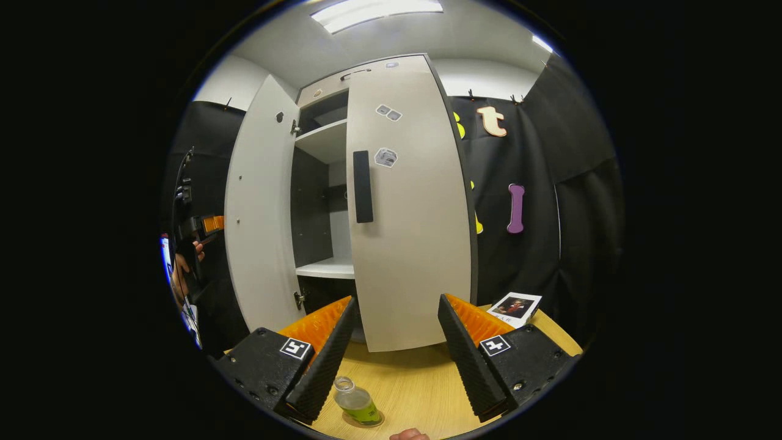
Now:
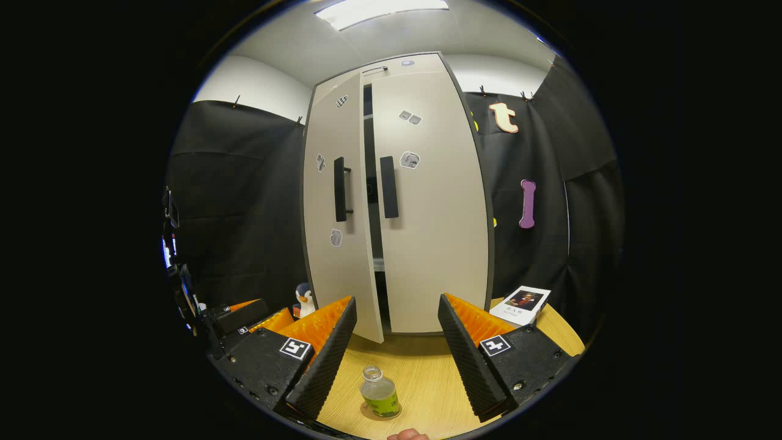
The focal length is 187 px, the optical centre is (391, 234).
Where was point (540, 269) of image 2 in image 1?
[530, 275]
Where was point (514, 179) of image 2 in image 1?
[501, 183]
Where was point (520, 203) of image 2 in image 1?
[508, 208]
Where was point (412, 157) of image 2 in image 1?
[389, 154]
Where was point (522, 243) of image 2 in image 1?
[510, 248]
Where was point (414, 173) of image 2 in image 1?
[391, 172]
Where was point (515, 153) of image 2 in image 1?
[503, 156]
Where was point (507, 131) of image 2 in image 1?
[495, 135]
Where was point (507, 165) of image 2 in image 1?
[495, 169]
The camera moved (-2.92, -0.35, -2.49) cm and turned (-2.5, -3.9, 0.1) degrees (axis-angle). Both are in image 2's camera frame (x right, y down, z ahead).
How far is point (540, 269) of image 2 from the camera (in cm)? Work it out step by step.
In image 1: (530, 275)
Lens distortion: too large to triangulate
Estimated depth ≈ 77.3 cm
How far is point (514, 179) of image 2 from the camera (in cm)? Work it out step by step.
In image 1: (501, 183)
Lens distortion: too large to triangulate
Estimated depth ≈ 75.2 cm
